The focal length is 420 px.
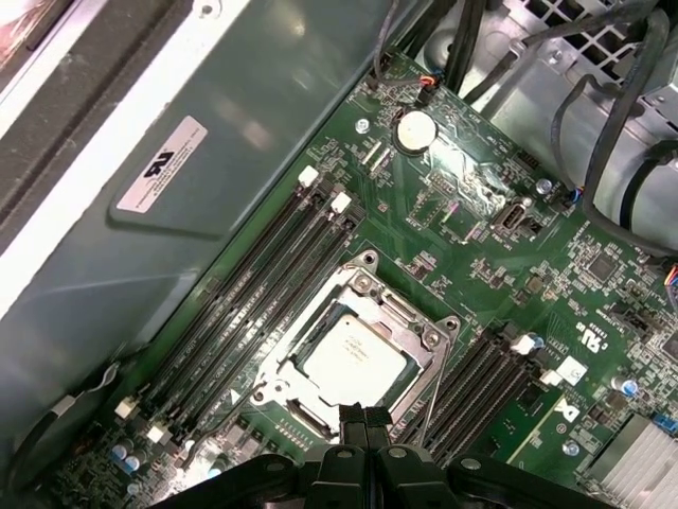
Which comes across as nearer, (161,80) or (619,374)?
(161,80)

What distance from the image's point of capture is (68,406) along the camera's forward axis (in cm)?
18.3

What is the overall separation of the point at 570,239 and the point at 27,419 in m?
0.262

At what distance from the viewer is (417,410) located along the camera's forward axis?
22.2 cm

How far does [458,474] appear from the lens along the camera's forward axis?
103mm

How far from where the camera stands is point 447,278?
0.221 meters

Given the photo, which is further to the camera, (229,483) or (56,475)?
(56,475)

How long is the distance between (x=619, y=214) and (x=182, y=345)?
249 millimetres

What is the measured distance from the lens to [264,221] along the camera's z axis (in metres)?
0.220

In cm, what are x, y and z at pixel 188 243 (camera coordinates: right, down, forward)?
(-6.3, -0.7, 17.5)

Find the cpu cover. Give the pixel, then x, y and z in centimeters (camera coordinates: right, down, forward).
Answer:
[397,308], at (3.0, 2.5, 21.6)

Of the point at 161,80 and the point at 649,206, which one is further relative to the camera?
the point at 649,206

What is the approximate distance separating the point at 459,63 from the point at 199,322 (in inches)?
7.80

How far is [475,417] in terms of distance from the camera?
0.219m

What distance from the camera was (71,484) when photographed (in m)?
0.225

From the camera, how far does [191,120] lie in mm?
106

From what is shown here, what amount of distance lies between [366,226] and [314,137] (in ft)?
0.177

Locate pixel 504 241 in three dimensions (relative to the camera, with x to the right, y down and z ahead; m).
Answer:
(0.088, -0.010, 0.221)
